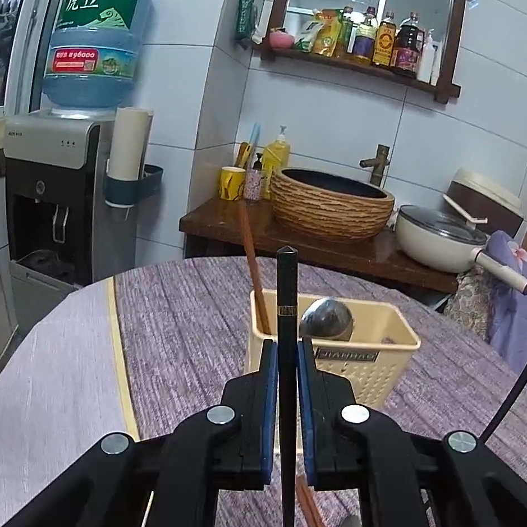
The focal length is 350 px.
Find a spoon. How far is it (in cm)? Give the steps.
Location: (328, 317)
Opposite edges: (324, 338), (330, 297)
Apparent size = sqrt((330 - 324)^2 + (338 - 297)^2) = 41 px
Physical size: about 3.2 cm
Distance from the camera = focal length * physical size / apparent size = 350 * 3.2 / 41 = 27.3 cm
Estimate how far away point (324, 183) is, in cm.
115.7
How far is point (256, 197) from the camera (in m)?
1.183
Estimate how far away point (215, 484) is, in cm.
6.3
